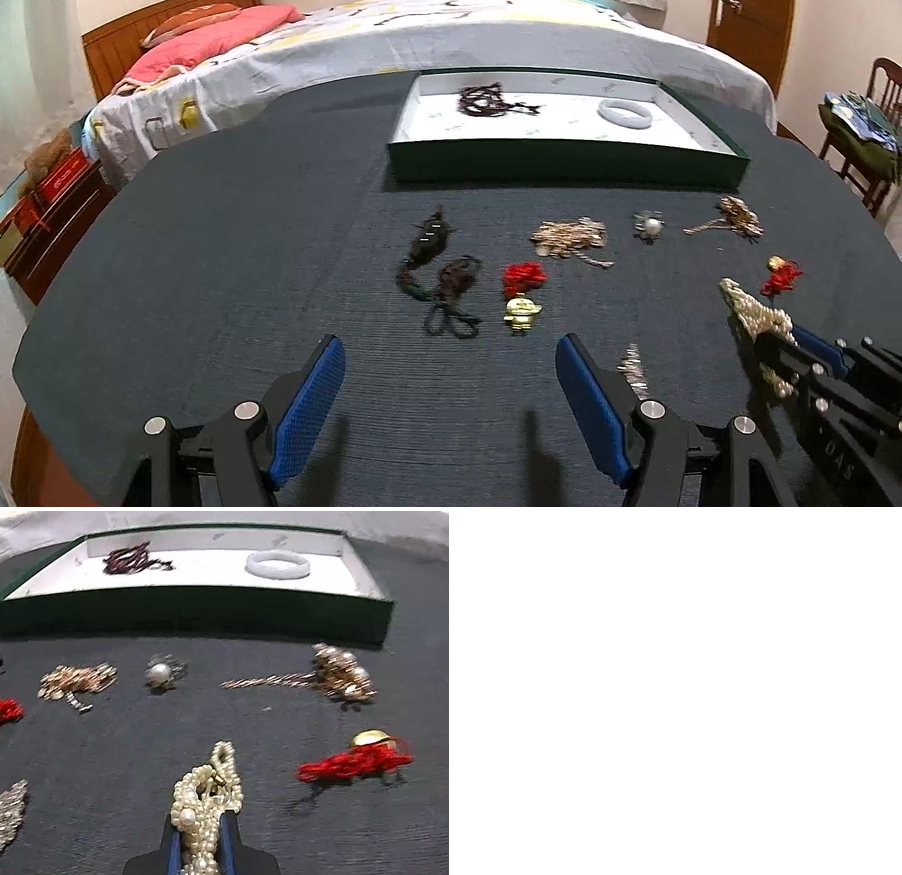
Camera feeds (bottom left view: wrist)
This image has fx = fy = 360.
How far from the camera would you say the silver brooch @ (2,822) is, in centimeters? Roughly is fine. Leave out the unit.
13
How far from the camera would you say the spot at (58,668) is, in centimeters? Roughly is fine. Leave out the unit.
22
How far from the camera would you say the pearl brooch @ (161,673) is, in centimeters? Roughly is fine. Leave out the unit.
20
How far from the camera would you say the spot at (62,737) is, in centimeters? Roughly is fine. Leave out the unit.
18
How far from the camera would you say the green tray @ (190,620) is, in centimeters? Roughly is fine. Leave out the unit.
25
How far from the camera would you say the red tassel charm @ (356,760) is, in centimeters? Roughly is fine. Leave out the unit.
15
